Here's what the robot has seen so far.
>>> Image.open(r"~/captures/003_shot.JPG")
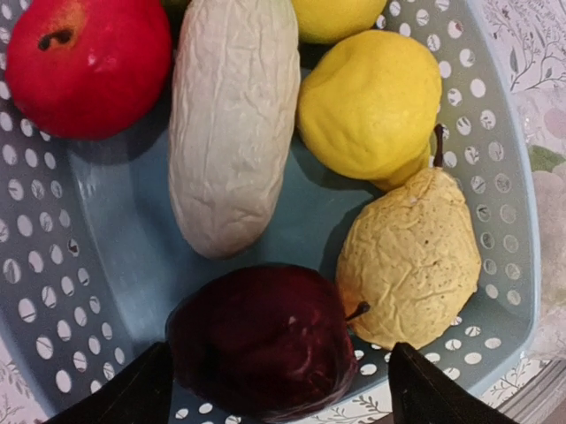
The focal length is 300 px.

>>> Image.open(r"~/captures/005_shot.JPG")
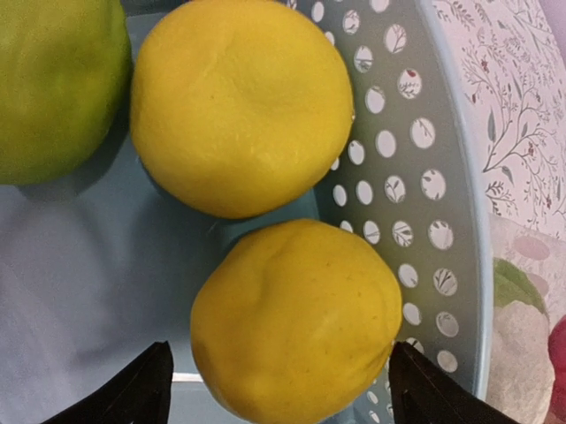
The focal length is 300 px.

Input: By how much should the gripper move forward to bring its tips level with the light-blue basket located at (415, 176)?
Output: about 1.7 cm
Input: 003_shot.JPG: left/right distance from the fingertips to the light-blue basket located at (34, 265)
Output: left by 9.5 cm
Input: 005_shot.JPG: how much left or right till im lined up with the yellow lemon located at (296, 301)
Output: right by 0.4 cm
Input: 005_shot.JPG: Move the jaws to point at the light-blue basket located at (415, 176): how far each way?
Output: right by 4.0 cm, up by 6.0 cm
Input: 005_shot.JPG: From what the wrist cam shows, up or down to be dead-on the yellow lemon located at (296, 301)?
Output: up
